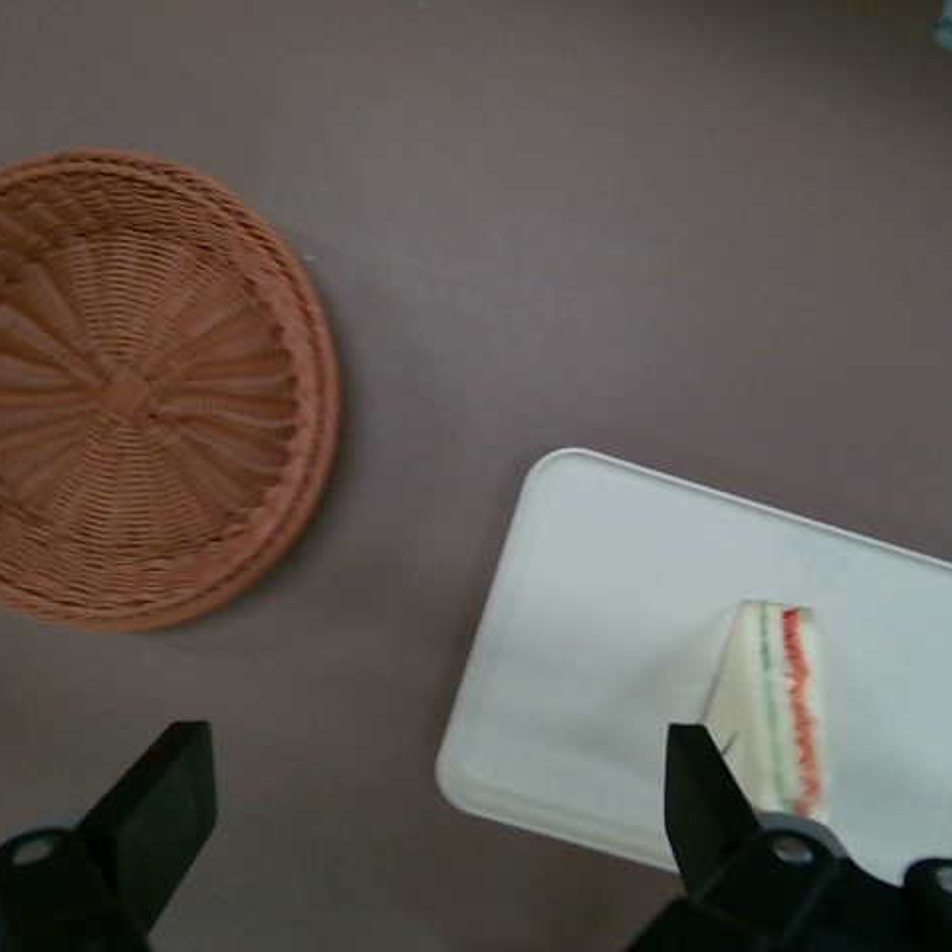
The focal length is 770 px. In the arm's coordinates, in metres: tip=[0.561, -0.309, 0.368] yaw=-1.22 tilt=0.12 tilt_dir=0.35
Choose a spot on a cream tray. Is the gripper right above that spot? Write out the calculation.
Cream tray: at (595, 655)
Spot straight below the gripper: (483, 539)
Error right in the picture ~ 0.078 m
Error up in the picture ~ -0.082 m
Picture right, in the arm's axes = (cos(yaw), sin(yaw)) = (cos(-1.22), sin(-1.22)) = (0.344, -0.939)
Picture up, in the arm's axes = (-sin(yaw), cos(yaw)) = (0.939, 0.344)
Move = error right * picture right + error up * picture up = 0.078 * (0.344, -0.939) + (-0.082) * (0.939, 0.344) = (-0.050, -0.101) m
Target = tip + move = (0.561, -0.309) + (-0.050, -0.101) = (0.511, -0.410) m
Distance to move = sqrt((-0.050)**2 + (-0.101)**2) = 0.113 m
Lined up (within 0.02 m)? 0.113 >= 0.02, so no
